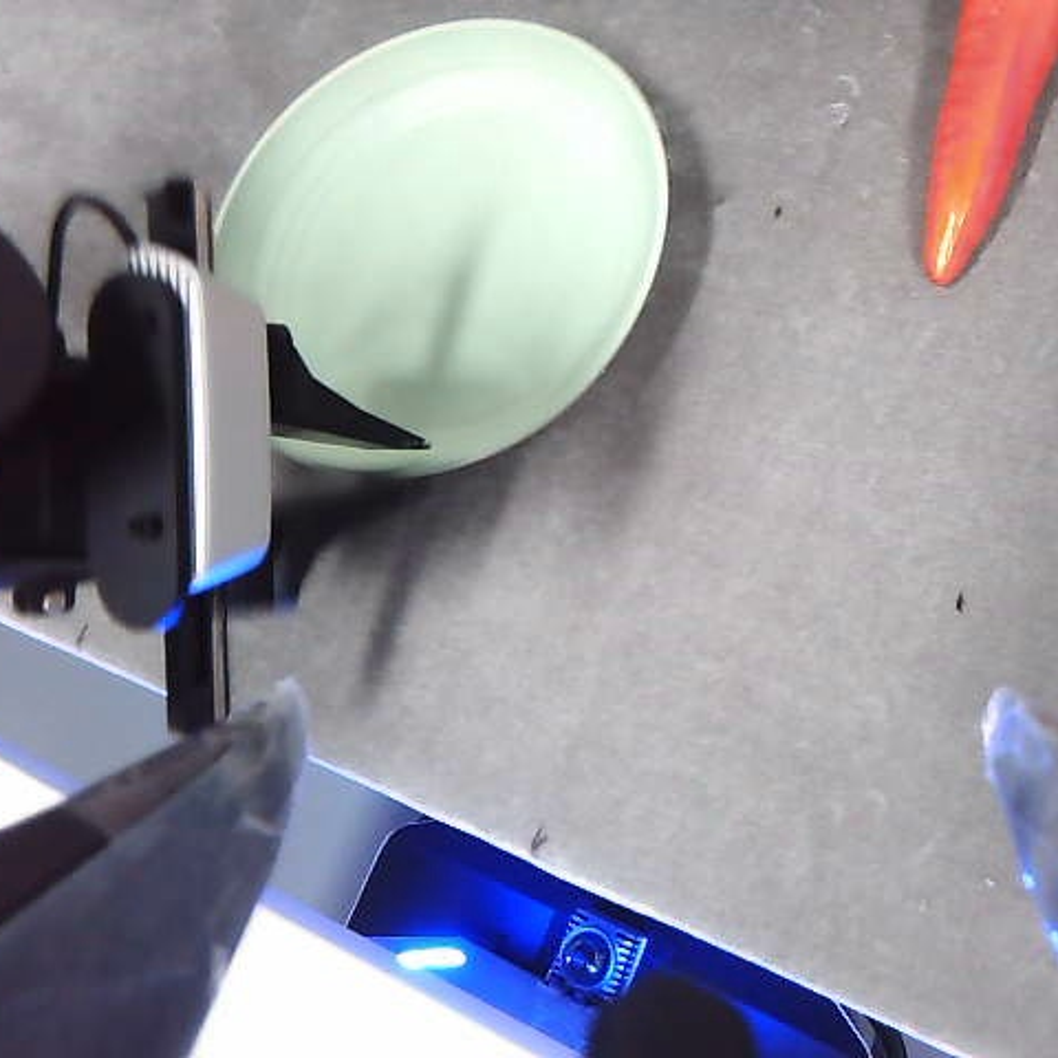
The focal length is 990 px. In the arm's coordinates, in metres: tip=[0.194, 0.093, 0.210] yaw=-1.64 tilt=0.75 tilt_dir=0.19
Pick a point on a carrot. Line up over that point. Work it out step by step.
Carrot: pixel (1006, 38)
Spot straight below the gripper: (796, 819)
Offset right in the picture: about 0.086 m
Offset up in the picture: about 0.252 m
Picture right, in the arm's axes = (cos(yaw), sin(yaw)) = (cos(-1.64), sin(-1.64)) = (-0.069, -0.998)
Picture up, in the arm's axes = (-sin(yaw), cos(yaw)) = (0.998, -0.069)
Move = offset right * picture right + offset up * picture up = 0.086 * (-0.069, -0.998) + 0.252 * (0.998, -0.069) = (0.246, -0.103) m
Target = tip + move = (0.194, 0.093) + (0.246, -0.103) = (0.440, -0.010) m
Distance to move = sqrt(0.246^2 + (-0.103)^2) = 0.267 m
Lined up to begin with (within 0.02 m)? 0.267 >= 0.02, so no
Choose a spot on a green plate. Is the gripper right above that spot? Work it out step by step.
Green plate: pixel (448, 214)
Spot straight below the gripper: (796, 819)
Offset right in the picture: about -0.134 m
Offset up in the picture: about 0.244 m
Picture right, in the arm's axes = (cos(yaw), sin(yaw)) = (cos(-1.64), sin(-1.64)) = (-0.069, -0.998)
Picture up, in the arm's axes = (-sin(yaw), cos(yaw)) = (0.998, -0.069)
Move = offset right * picture right + offset up * picture up = -0.134 * (-0.069, -0.998) + 0.244 * (0.998, -0.069) = (0.253, 0.117) m
Target = tip + move = (0.194, 0.093) + (0.253, 0.117) = (0.447, 0.210) m
Distance to move = sqrt(0.253^2 + 0.117^2) = 0.279 m
Lined up (within 0.02 m)? 0.279 >= 0.02, so no
